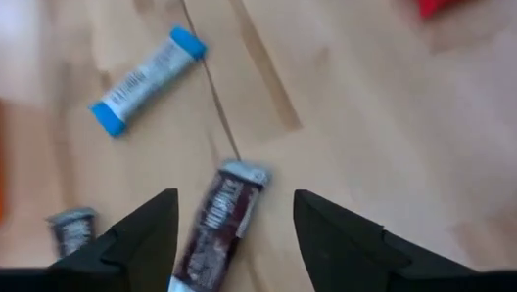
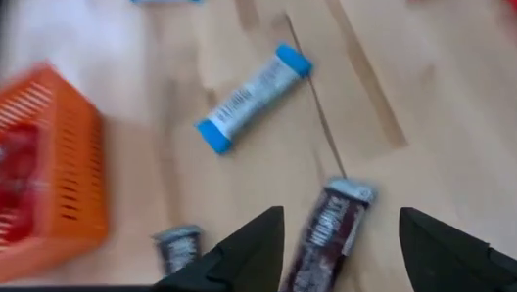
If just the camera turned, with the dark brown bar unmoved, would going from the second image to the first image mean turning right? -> yes
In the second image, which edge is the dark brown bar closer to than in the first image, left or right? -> right
